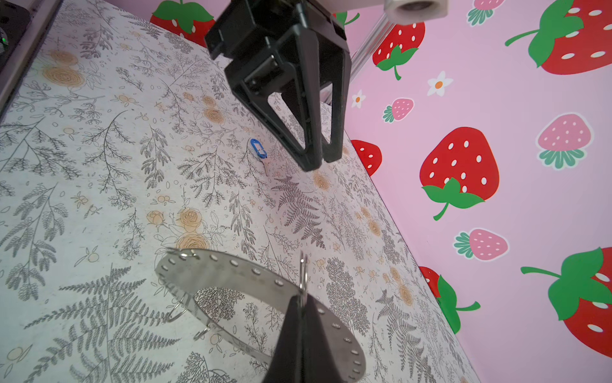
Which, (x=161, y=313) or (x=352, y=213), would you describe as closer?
(x=161, y=313)

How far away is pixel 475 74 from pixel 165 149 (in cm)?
69.7

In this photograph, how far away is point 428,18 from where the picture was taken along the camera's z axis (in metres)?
0.13

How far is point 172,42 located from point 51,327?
0.52 meters

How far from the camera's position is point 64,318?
18.1cm

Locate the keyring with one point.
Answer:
(231, 268)

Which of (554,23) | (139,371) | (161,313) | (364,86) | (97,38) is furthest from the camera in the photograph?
(364,86)

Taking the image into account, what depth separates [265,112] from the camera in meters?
0.15

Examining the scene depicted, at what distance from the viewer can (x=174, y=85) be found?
1.323 ft

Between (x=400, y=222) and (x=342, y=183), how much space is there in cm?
22.4

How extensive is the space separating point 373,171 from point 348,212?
0.27 meters

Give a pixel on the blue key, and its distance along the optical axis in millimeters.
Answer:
[258, 150], 443 millimeters

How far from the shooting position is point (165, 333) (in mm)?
213

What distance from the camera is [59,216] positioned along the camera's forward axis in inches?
8.34

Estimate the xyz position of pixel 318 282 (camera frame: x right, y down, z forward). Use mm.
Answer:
(21, 138, 354)

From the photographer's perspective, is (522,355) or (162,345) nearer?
(162,345)

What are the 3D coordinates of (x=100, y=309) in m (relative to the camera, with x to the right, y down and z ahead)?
(-0.188, 0.101, 0.196)

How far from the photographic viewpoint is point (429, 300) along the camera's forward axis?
50.9 cm

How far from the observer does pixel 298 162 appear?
16.0cm
